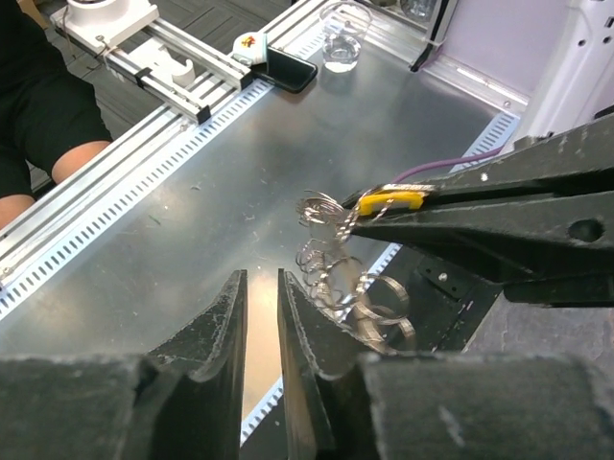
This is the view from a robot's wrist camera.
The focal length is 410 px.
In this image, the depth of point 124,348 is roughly 52.1cm.
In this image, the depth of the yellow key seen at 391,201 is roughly 15.1cm.
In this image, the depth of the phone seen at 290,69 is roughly 75.8cm.
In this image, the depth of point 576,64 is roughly 40.7cm.
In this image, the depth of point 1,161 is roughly 72.1cm.
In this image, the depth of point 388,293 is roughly 57.5cm.
